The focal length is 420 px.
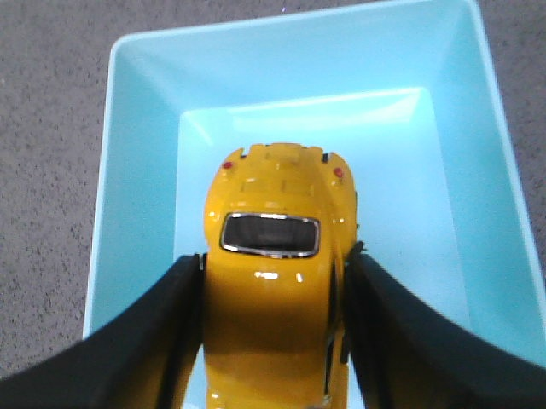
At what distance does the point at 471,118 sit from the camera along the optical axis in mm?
278

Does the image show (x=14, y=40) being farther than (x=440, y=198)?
Yes

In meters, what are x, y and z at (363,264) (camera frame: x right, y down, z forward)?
(0.023, 0.020, 0.106)

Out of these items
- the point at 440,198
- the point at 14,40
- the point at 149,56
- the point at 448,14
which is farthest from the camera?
the point at 14,40

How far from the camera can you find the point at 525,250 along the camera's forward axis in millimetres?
217

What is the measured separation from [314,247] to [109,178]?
0.193m

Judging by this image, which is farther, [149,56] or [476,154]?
[149,56]

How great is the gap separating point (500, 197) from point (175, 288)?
0.699 ft

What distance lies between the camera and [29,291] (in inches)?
14.18

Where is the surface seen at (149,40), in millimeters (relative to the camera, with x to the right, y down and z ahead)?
(-86, -100, 291)

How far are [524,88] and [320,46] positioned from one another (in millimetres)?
177

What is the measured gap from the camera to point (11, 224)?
0.383m

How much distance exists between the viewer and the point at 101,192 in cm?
25.3

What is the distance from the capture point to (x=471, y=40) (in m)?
0.266

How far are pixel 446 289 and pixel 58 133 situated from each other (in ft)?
1.202

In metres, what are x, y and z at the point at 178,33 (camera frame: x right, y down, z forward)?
(-0.065, -0.103, 0.286)

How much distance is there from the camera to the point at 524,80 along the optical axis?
34.4cm

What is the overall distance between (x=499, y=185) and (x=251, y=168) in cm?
18.6

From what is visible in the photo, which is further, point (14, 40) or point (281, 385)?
point (14, 40)

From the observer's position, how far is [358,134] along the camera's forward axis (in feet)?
1.155

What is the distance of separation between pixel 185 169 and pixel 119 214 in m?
0.108

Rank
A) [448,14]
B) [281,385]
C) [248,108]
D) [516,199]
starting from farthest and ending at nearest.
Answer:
1. [248,108]
2. [448,14]
3. [516,199]
4. [281,385]

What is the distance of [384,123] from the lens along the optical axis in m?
0.352
